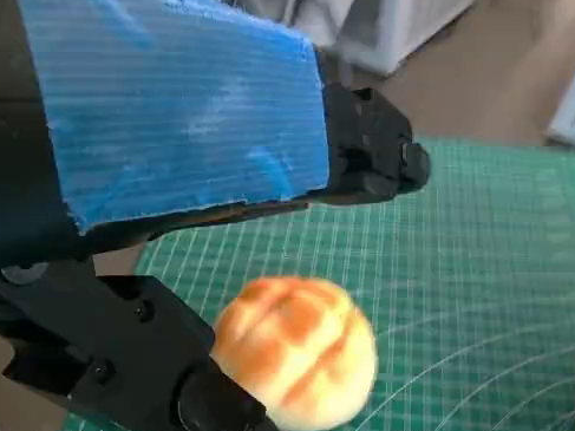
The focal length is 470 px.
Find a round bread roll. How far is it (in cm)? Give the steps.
Pixel: (296, 343)
Opposite edges: (243, 290), (361, 408)
Span in the image = √((361 − 243)² + (408 − 290)²) = 167 px
Real span ≈ 7.8 cm
Depth = focal length × real span ÷ span in the image = 470 × 7.8 ÷ 167 = 22.0 cm
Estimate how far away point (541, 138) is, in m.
1.372
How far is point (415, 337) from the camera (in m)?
0.251
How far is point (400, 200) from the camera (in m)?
0.310
